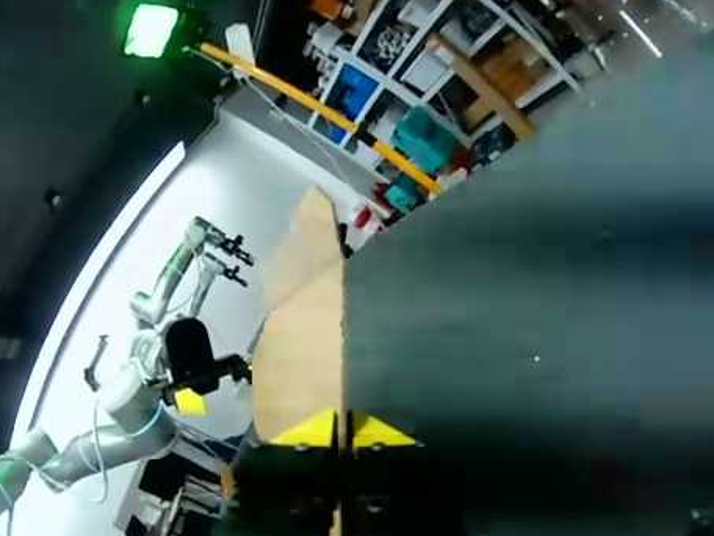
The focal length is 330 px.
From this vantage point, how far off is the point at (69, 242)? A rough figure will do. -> 2.4 m
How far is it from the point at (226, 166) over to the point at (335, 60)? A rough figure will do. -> 1.7 m
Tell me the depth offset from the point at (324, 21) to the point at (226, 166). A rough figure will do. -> 1.0 m
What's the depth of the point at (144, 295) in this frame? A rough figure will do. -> 1.2 m
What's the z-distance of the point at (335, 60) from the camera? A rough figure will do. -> 2.6 m
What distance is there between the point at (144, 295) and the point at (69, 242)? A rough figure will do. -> 2.5 m
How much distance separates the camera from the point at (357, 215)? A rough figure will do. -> 3.8 m
